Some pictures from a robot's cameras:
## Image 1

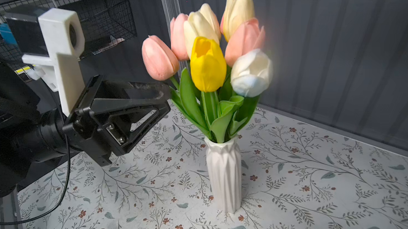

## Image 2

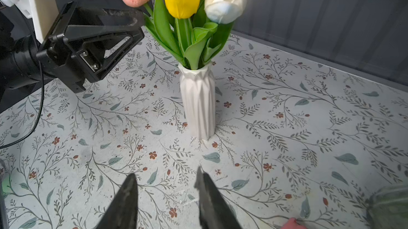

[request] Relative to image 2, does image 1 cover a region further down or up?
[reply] Up
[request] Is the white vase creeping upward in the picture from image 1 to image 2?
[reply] Yes
